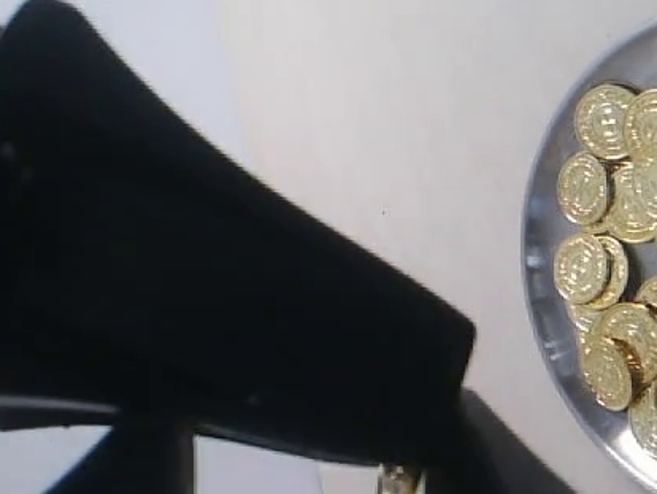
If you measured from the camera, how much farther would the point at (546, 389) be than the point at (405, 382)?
About 31.1 cm
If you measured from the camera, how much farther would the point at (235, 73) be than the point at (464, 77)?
About 37.4 cm
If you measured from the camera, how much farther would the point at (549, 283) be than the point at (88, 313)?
About 30.7 cm
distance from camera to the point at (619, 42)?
About 34.6 cm
